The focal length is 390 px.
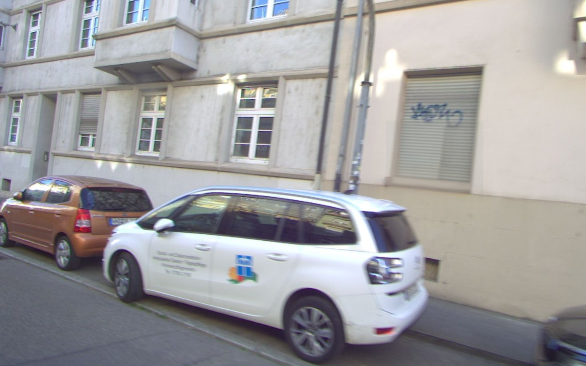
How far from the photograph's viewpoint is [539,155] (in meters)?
6.01

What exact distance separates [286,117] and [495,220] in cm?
483

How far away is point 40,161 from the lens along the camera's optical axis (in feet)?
51.1

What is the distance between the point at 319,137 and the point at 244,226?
4.28 metres

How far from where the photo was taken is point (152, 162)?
1134 centimetres

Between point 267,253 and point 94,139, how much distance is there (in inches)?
454

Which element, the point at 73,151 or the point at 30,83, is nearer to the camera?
the point at 73,151

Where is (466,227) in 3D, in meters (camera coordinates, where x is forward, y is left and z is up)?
(6.47, -2.94, -0.73)

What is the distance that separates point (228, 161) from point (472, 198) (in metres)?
5.84

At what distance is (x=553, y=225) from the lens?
575cm

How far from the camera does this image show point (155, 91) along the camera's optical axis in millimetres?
11892

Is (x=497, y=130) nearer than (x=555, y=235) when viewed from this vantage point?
No

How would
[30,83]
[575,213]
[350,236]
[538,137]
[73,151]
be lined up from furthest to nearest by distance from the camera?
[30,83] → [73,151] → [538,137] → [575,213] → [350,236]

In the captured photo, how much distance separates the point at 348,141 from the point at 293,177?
143 centimetres

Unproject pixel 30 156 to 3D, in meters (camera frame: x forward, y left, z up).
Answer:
(15.64, 9.83, 0.93)

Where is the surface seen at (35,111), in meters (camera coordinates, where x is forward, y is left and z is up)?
(15.75, 9.63, 2.56)

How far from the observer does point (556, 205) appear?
5763 mm

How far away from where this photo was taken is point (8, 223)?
7.76 metres

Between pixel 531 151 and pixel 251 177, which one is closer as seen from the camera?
pixel 531 151

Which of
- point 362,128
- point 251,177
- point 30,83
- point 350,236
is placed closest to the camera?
point 350,236

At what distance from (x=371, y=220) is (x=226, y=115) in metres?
6.94

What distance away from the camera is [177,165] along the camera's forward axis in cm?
1072

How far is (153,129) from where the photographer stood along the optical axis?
38.9 feet
